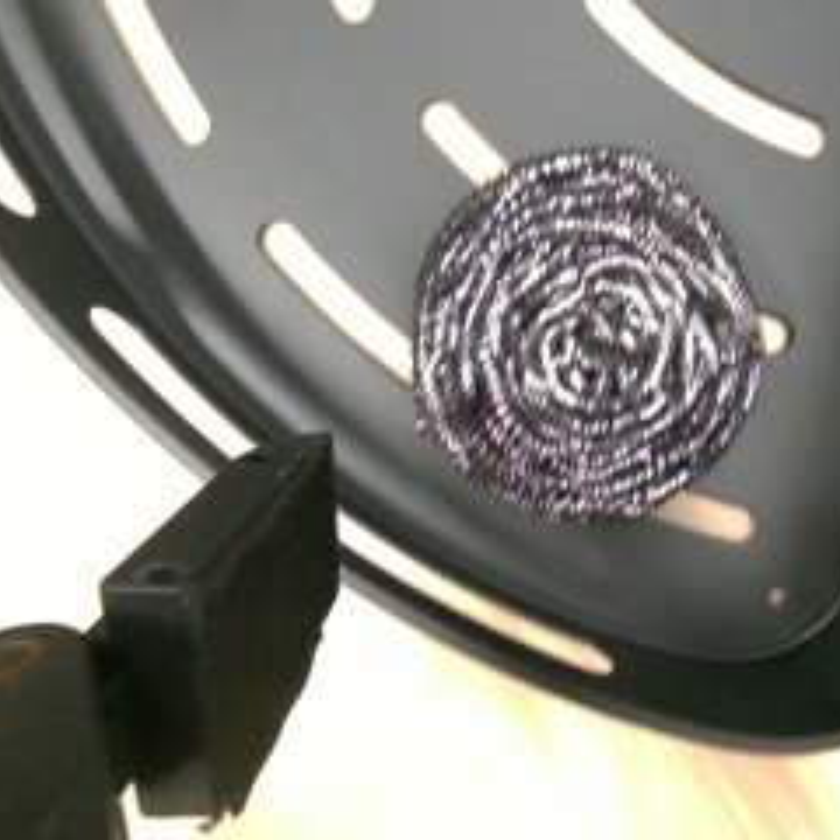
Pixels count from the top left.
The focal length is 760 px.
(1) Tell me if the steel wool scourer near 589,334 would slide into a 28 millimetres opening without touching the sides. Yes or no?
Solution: No
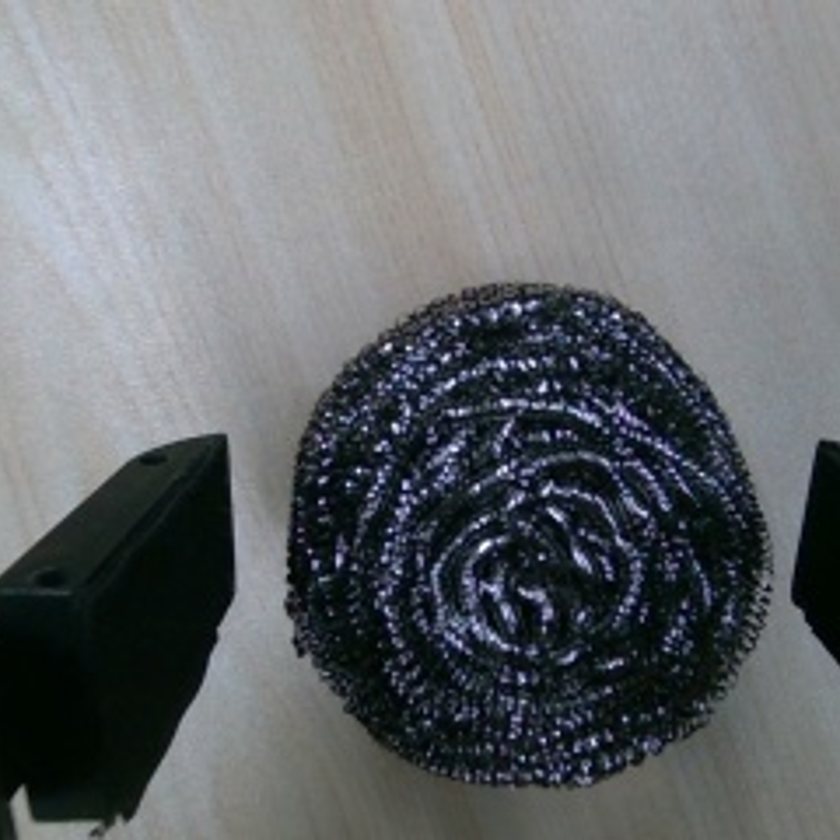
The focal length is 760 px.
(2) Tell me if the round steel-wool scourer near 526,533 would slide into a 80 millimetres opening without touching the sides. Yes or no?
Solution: Yes
